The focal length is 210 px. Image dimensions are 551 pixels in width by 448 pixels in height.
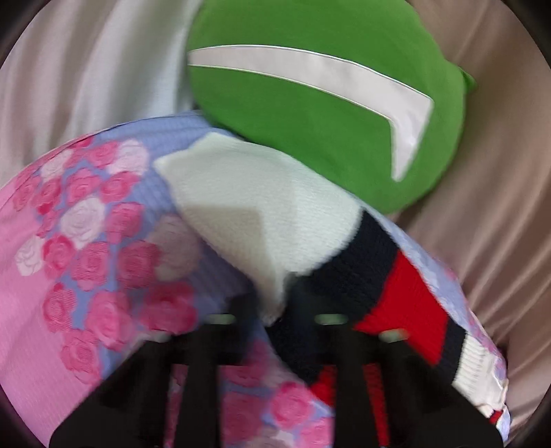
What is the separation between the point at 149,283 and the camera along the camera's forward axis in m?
0.097

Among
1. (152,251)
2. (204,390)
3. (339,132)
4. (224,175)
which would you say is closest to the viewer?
(204,390)

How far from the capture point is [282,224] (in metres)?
0.130

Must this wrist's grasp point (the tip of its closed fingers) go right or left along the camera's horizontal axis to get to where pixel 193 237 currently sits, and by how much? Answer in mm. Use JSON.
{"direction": "left", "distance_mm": 48}

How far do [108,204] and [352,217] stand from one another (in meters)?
0.174

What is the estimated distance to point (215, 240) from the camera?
0.403 ft

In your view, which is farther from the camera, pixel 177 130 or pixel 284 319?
pixel 177 130

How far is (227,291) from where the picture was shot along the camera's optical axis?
112 millimetres

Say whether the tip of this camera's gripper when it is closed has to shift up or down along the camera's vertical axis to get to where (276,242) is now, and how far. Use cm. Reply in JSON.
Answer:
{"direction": "up", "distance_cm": 2.4}

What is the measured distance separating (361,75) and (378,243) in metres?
0.140

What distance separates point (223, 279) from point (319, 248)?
0.204ft

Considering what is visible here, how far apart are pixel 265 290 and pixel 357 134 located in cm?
14.3

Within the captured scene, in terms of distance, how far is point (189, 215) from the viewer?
0.408 feet

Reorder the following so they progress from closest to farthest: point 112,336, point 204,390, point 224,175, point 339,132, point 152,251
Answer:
point 204,390 < point 112,336 < point 152,251 < point 224,175 < point 339,132

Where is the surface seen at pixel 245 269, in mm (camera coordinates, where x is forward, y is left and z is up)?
(120, 17, -26)

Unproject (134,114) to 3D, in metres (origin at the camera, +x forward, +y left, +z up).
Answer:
(0.154, 0.138, 0.108)

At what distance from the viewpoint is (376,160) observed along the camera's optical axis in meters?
0.172

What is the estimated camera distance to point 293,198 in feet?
0.455

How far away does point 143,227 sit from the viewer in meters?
0.110

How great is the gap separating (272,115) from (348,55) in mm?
85

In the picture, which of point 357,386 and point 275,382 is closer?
point 357,386

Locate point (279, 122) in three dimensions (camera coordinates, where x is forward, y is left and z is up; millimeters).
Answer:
(163, -5, 86)

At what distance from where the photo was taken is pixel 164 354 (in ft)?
0.198

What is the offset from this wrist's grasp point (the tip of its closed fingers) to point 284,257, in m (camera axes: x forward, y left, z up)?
(-0.007, -0.006, 0.015)

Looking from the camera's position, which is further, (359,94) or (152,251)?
(359,94)

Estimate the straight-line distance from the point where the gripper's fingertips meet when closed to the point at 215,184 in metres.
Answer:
0.072

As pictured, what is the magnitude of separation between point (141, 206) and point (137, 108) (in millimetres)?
121
